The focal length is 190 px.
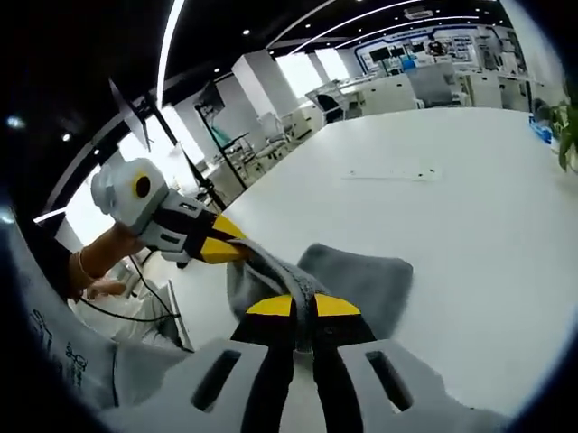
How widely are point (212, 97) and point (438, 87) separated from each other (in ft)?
7.85

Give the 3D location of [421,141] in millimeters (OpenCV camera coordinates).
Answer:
(377, -216, 476)

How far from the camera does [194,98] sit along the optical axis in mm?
3814

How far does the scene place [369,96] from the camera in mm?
2259

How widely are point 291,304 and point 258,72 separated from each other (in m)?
4.78

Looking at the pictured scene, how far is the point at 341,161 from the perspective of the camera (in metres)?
0.61

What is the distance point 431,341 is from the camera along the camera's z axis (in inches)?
5.61

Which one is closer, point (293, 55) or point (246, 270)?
point (246, 270)

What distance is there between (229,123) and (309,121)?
200.6 cm

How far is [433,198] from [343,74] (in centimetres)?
734.2

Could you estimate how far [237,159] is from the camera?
227.7 centimetres

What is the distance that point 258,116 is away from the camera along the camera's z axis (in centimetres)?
454.3

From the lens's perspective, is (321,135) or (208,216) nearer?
(208,216)

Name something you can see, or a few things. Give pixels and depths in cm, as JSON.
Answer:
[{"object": "towel", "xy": [361, 281], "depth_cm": 26.0}, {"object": "table", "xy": [452, 207], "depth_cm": 26.3}]

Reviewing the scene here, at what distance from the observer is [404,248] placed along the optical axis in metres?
0.27

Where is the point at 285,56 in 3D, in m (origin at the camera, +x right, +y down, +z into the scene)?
(-0.398, -4.638, 4.343)

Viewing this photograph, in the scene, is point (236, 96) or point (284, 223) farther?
point (236, 96)

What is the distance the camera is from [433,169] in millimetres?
362
